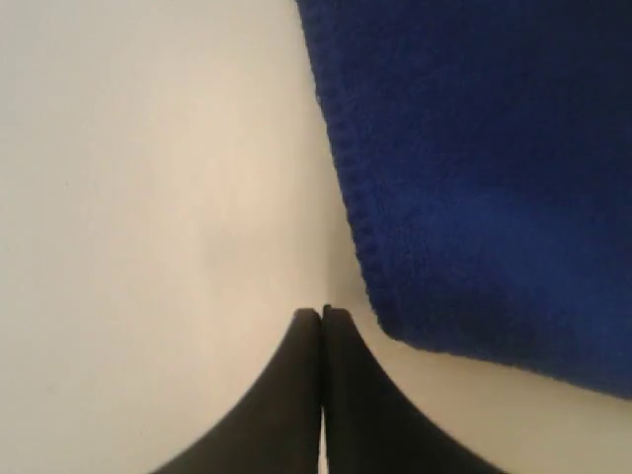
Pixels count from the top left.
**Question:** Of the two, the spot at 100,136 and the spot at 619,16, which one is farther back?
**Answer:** The spot at 100,136 is the more distant one.

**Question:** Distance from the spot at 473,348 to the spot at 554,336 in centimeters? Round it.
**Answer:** Roughly 2 centimeters.

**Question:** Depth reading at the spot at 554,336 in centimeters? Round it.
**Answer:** Looks like 12 centimeters.

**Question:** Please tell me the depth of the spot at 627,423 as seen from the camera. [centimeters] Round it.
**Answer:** Close to 14 centimeters.

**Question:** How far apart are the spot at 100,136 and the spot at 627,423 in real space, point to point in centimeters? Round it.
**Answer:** It's about 17 centimeters.

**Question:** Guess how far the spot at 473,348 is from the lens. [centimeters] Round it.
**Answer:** I'd say 13 centimeters.

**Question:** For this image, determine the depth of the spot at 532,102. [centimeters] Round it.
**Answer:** Close to 12 centimeters.

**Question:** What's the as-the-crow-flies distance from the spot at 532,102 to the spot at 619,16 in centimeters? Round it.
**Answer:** They're about 3 centimeters apart.

